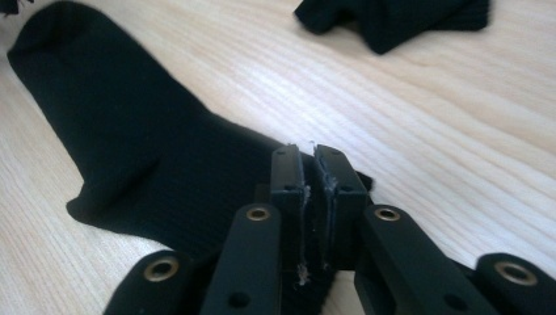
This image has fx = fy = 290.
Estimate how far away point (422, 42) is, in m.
0.174
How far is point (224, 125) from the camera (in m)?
0.166
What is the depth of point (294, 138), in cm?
15.7
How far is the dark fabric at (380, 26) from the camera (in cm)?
17.4
